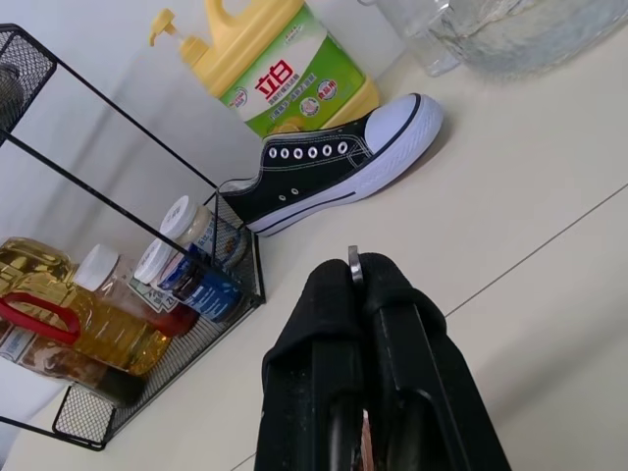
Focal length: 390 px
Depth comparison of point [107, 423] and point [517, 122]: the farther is point [107, 423].
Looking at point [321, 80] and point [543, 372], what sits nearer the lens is point [543, 372].
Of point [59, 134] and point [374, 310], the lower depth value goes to point [374, 310].
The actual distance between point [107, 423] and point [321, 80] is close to 49.9 centimetres.
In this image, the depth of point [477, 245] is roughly 25.1 centimetres.
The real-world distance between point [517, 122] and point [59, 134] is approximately 54.2 centimetres.
